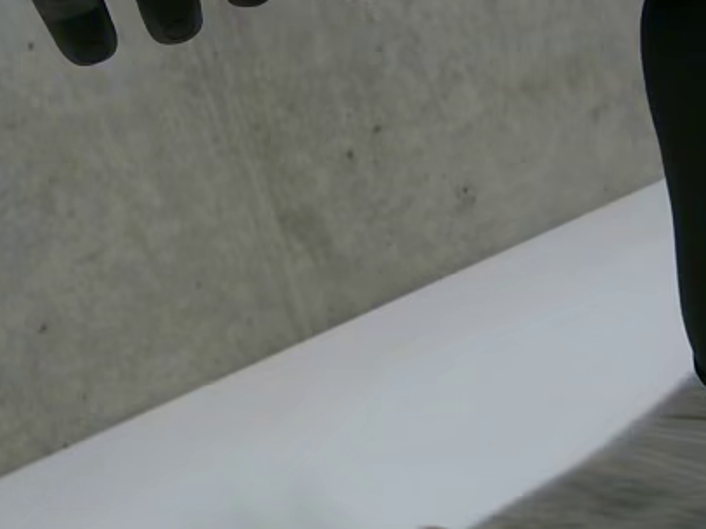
- Please report the distance between the lens and point (156, 463). I need it in cm.
- about 48.0 cm
- Depth of point (453, 238) from the viewer? I need it in cm.
- about 71.5 cm
- depth of point (517, 288)
I need it in cm.
- about 60.5 cm
- From where the camera stands, is point (476, 117) or point (174, 458) closer?
- point (174, 458)
